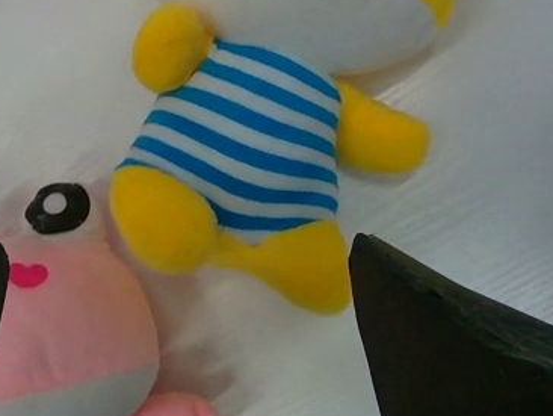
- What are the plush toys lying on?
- They are lying on a white surface.
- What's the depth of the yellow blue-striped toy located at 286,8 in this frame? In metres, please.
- About 0.204 meters.
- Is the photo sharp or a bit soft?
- The photo looks a bit soft, without crisp fine detail.
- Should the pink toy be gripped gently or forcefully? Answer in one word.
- Gently
